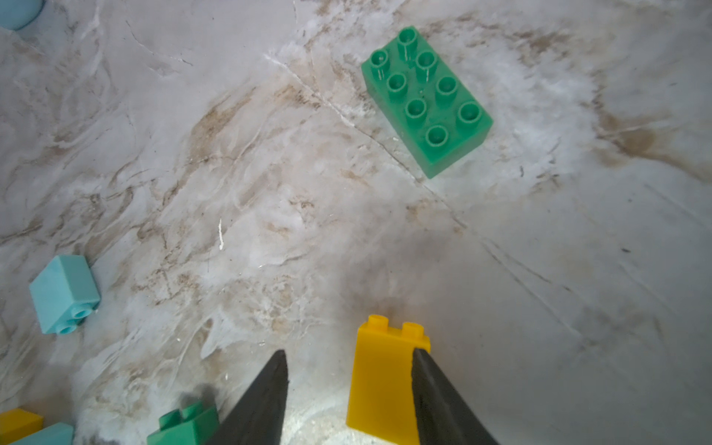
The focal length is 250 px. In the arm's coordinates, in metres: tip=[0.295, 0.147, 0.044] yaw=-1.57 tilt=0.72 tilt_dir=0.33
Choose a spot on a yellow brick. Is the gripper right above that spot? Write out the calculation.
Yellow brick: at (382, 408)
Going straight down, the gripper lands at: (362, 352)
Offset right in the image ≈ 0.008 m
Offset up in the image ≈ -0.020 m
Image right, in the arm's axes = (cos(yaw), sin(yaw)) = (cos(-1.57), sin(-1.57)) = (0.001, -1.000)
Image up, in the arm's axes = (-sin(yaw), cos(yaw)) = (1.000, 0.001)
Move = offset right · image right + offset up · image up = 0.008 · (0.001, -1.000) + (-0.020) · (1.000, 0.001) = (-0.020, -0.008) m
Goal = tip + move = (0.295, 0.147) + (-0.020, -0.008) = (0.275, 0.139) m
Length of the move = √((-0.020)² + (-0.008)²) = 0.022 m
Lined up (within 0.02 m)? 0.022 ≥ 0.02, so no
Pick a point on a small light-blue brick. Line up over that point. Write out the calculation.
Small light-blue brick: at (63, 289)
Going straight down, the gripper lands at: (362, 352)
Offset right in the image ≈ -0.202 m
Offset up in the image ≈ 0.022 m
Image right, in the arm's axes = (cos(yaw), sin(yaw)) = (cos(-1.57), sin(-1.57)) = (0.001, -1.000)
Image up, in the arm's axes = (-sin(yaw), cos(yaw)) = (1.000, 0.001)
Move = offset right · image right + offset up · image up = -0.202 · (0.001, -1.000) + 0.022 · (1.000, 0.001) = (0.022, 0.202) m
Goal = tip + move = (0.295, 0.147) + (0.022, 0.202) = (0.317, 0.349) m
Length of the move = √(0.022² + 0.202²) = 0.203 m
Already lined up (within 0.02 m)? 0.203 ≥ 0.02, so no
